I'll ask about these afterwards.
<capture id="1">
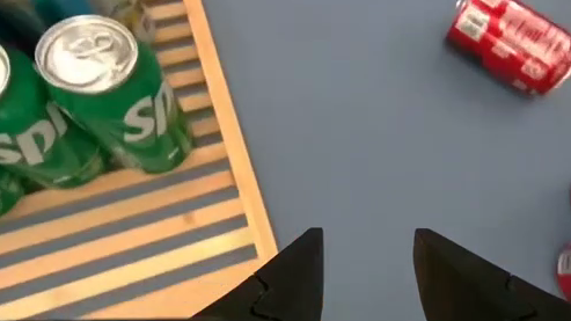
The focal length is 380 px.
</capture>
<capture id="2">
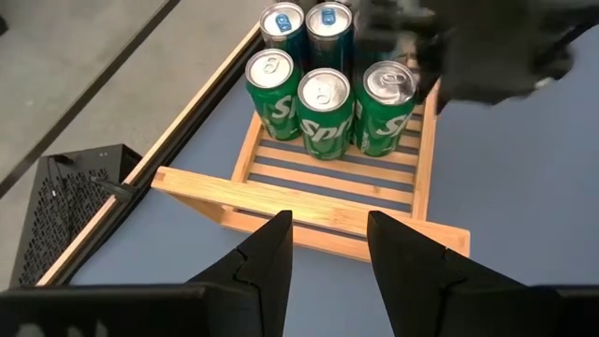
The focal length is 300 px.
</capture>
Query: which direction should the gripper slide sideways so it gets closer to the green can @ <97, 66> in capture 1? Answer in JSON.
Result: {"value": "left"}
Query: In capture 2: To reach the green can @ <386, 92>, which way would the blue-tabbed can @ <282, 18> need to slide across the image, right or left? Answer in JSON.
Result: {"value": "right"}
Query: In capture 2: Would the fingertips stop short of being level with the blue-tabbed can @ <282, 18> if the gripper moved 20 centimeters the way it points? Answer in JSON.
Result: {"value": true}
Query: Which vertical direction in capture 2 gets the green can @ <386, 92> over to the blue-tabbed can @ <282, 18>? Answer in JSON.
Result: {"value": "up"}
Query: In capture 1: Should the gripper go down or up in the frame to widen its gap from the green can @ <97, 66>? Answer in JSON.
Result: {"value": "down"}
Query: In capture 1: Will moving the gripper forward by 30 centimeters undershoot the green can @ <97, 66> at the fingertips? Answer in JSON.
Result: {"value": false}
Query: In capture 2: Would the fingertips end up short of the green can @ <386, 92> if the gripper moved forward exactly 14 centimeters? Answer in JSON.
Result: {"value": true}
